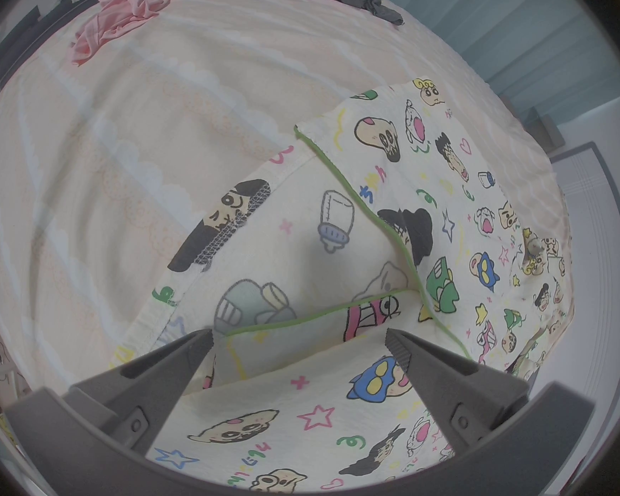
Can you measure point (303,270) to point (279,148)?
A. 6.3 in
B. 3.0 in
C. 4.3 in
B. 3.0 in
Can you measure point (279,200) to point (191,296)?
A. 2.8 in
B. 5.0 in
A. 2.8 in
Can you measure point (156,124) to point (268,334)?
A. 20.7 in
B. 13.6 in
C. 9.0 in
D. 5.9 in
D. 5.9 in
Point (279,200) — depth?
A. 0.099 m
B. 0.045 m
A. 0.099 m
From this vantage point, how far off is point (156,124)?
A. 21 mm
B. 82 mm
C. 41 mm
B. 82 mm
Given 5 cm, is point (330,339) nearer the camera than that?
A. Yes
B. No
B. No
